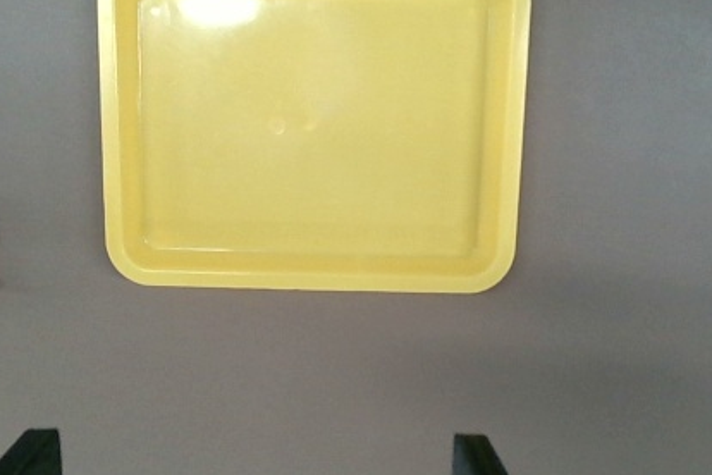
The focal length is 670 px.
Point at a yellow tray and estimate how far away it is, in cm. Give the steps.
Pixel: (312, 112)
Opposite edges: (102, 120), (522, 123)
Size in the image = √((522 - 102)² + (123 - 120)²) = 420 px
True size ≈ 33.3 cm
Depth = focal length · true size / size in the image = 670 · 33.3 / 420 = 53.1 cm
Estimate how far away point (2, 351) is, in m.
0.597
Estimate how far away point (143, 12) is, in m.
0.544
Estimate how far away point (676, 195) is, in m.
0.546
